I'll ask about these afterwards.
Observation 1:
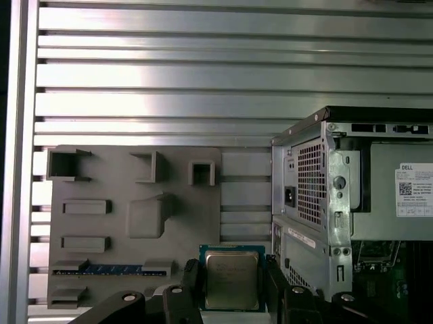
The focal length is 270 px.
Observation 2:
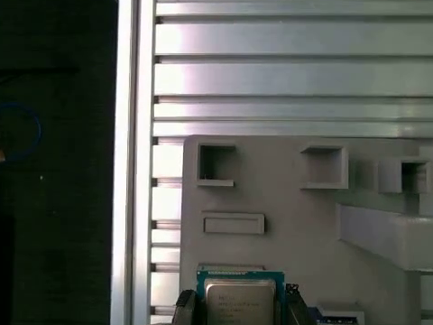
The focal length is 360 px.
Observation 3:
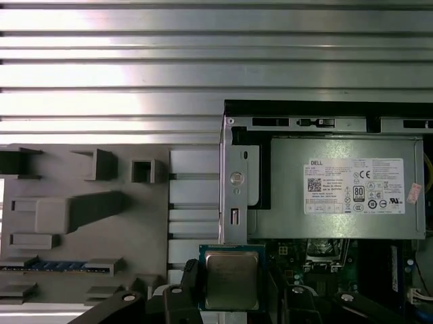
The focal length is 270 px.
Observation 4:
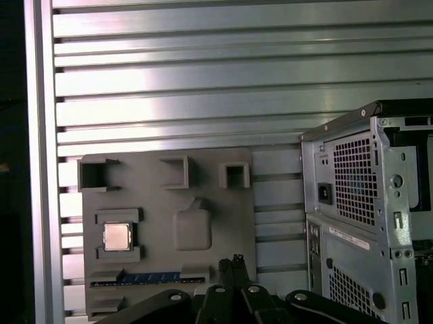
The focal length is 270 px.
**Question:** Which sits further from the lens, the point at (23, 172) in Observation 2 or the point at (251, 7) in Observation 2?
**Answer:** The point at (23, 172) in Observation 2

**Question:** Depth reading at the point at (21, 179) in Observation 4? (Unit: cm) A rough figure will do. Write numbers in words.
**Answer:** One hundred nineteen centimetres

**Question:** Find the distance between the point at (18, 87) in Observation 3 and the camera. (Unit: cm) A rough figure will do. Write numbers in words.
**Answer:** Thirty-seven centimetres

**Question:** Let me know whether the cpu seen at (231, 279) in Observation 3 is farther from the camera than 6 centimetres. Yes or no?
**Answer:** Yes

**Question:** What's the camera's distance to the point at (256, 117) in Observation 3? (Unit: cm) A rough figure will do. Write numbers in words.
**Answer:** Nineteen centimetres

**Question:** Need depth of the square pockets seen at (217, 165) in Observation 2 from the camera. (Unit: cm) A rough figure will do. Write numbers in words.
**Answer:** Thirty-three centimetres

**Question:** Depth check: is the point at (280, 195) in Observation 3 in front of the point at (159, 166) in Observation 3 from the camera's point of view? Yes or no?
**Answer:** Yes

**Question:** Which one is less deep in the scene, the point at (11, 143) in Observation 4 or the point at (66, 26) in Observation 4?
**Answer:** The point at (66, 26) in Observation 4

